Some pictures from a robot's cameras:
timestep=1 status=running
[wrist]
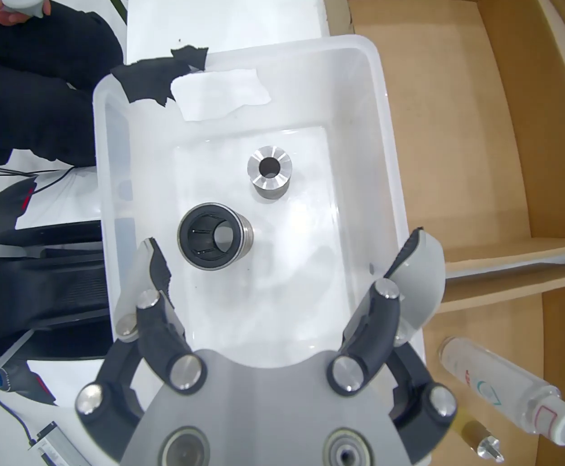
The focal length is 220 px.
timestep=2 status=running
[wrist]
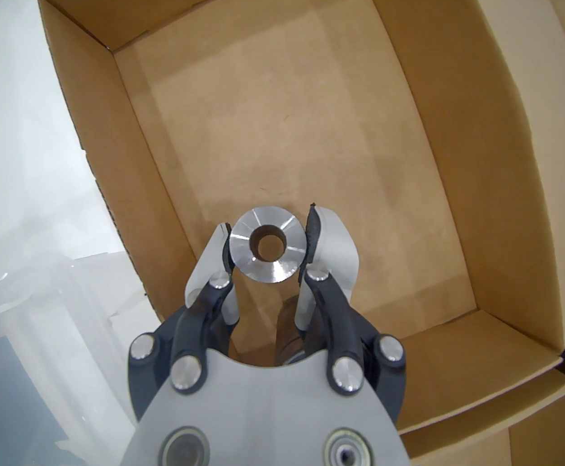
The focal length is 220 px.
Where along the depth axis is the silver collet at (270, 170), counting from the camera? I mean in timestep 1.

7.2 inches

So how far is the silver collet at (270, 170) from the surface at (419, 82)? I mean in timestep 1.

8.2 inches

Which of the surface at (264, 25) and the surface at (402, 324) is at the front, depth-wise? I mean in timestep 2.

The surface at (264, 25)

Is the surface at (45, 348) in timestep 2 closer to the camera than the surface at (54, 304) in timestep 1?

Yep

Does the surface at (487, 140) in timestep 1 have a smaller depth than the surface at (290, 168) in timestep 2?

Nope

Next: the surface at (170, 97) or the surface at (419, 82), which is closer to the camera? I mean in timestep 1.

The surface at (170, 97)

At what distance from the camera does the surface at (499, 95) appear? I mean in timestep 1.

9.0 inches

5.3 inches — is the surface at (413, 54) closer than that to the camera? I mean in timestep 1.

Nope

